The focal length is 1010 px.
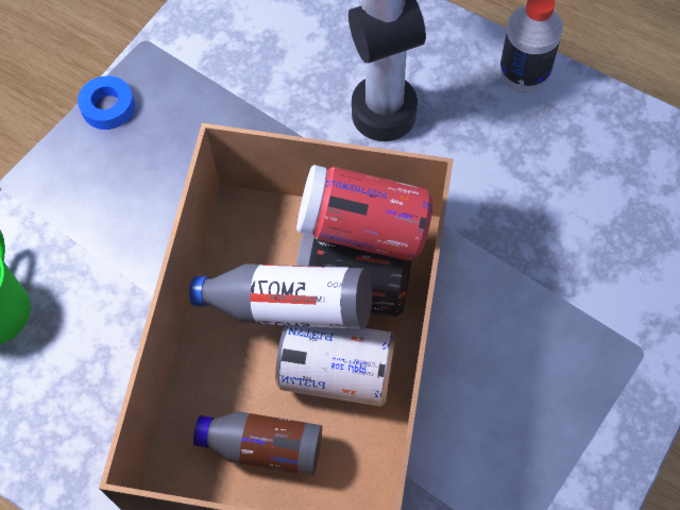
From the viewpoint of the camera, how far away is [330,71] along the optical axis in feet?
3.956

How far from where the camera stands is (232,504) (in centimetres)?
98.0

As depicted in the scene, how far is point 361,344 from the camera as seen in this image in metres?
0.971

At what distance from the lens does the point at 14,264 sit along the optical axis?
1103mm

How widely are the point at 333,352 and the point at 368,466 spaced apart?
0.123 metres

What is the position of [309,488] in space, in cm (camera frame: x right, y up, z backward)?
(-3.0, -22.8, -98.5)

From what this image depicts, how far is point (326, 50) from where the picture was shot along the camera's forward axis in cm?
122.0

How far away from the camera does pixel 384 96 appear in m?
1.102

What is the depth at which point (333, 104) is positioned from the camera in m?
1.185

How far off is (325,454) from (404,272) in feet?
0.645

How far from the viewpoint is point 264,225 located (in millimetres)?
1113

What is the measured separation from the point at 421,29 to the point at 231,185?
0.922ft

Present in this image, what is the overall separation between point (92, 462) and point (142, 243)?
245 millimetres

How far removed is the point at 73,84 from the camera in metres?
2.033

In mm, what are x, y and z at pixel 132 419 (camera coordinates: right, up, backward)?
(-190, -151, -926)

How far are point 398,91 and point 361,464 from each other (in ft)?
1.329

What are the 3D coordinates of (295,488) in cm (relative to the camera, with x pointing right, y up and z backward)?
(-4.3, -22.8, -98.5)
